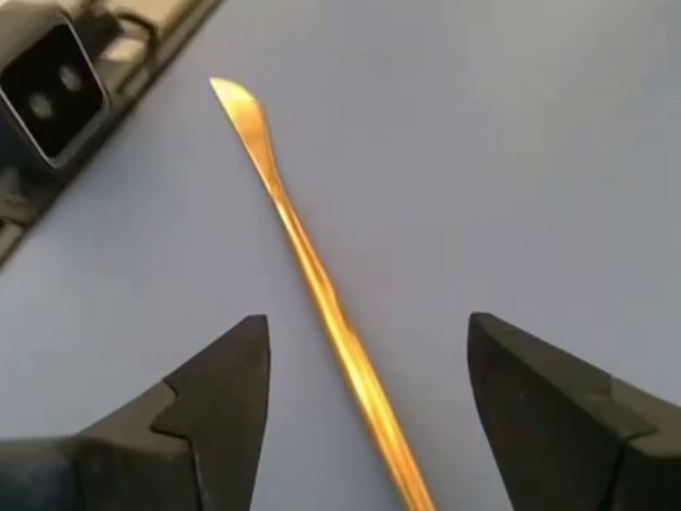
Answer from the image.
- the surface at <435, 176> minus the surface at <261, 273> depth: 2.8 cm
- direct distance the surface at <38, 207>–the surface at <602, 137>: 23.4 cm
- the surface at <379, 349> z distance from camera: 16.1 cm
